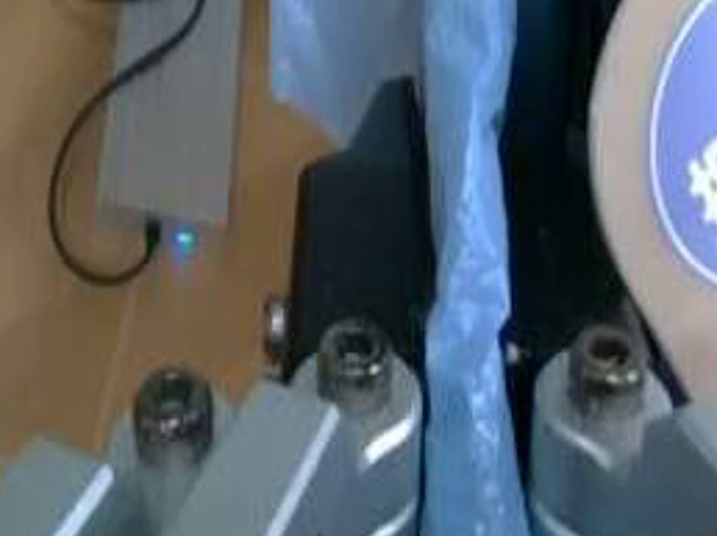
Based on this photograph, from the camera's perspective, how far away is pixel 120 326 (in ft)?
3.032

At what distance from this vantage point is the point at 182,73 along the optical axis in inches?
38.54

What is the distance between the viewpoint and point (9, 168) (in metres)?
0.921

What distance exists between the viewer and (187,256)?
3.174 feet

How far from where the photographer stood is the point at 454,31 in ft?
0.341

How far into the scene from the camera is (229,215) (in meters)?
0.992

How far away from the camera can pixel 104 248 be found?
3.072 feet

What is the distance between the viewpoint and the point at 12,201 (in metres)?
0.915
